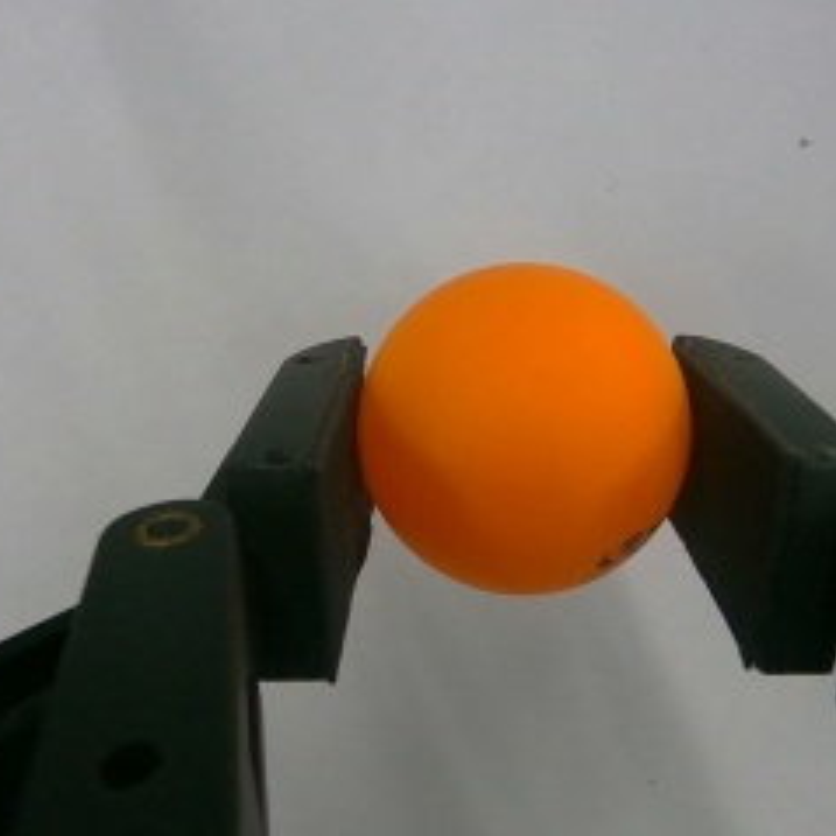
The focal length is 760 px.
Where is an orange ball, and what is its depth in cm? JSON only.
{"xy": [522, 414], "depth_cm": 8.8}
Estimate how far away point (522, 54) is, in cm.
19.3
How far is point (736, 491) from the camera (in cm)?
8.6
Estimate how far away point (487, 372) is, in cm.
8.9
